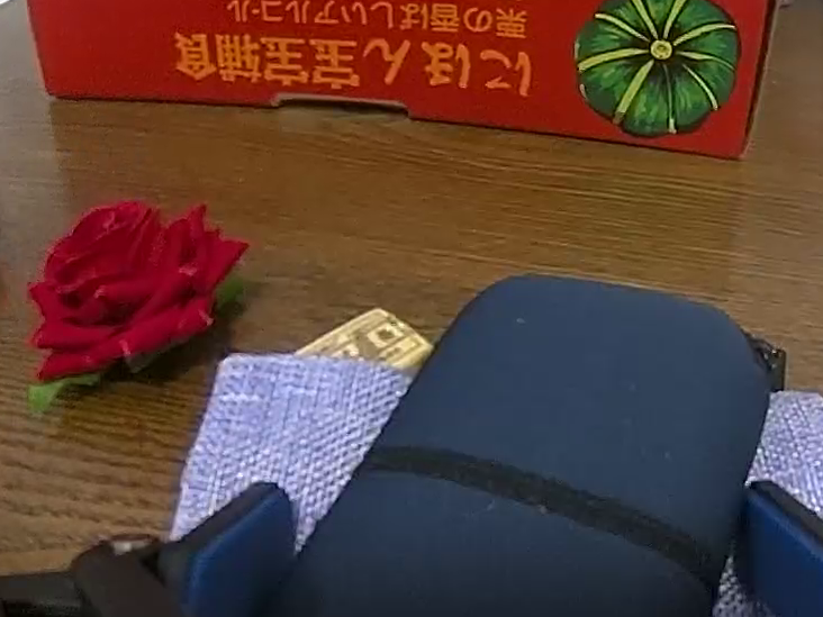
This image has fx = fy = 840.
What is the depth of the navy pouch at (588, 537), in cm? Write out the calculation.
Physical span ≈ 5.8 cm
Edges: (355, 475), (720, 573)
Span in pixels = √((720 − 355)² + (573 − 475)²) = 378 px
Depth = focal length × physical span / span in pixels = 840 × 5.8 / 378 = 12.9 cm
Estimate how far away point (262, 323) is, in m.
0.22
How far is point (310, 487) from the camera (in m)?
0.16
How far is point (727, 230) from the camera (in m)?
0.27
